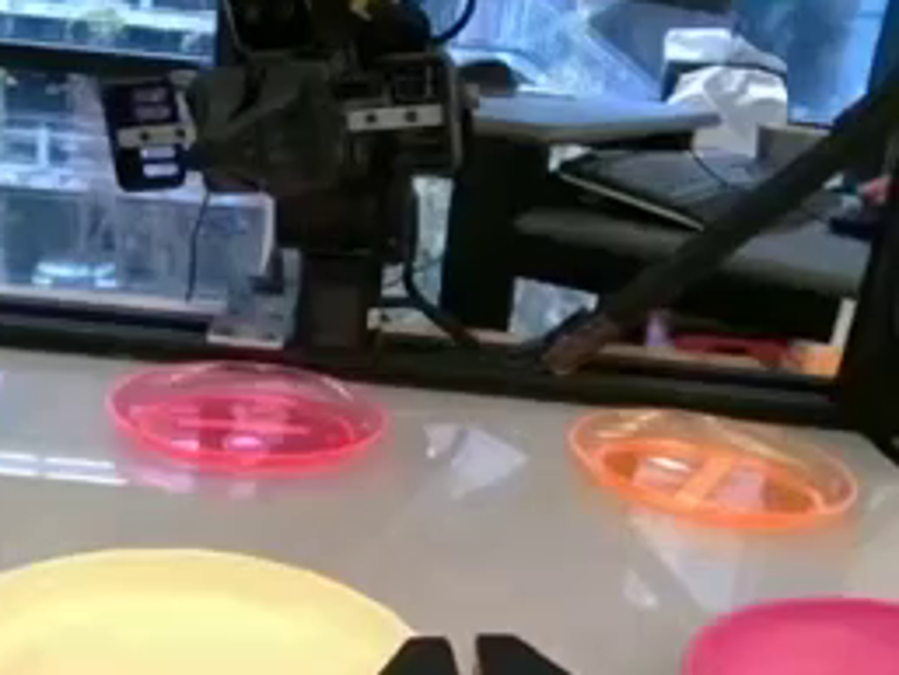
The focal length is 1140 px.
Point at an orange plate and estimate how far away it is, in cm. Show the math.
Pixel: (708, 470)
Opposite edges: (573, 441), (850, 500)
Apparent size = √((850 - 573)² + (500 - 441)²) = 283 px
Real size ≈ 15.7 cm
Depth = focal length · real size / apparent size = 1140 · 15.7 / 283 = 63.2 cm
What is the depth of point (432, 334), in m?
0.806
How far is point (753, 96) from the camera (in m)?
3.428
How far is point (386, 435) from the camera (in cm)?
65.9
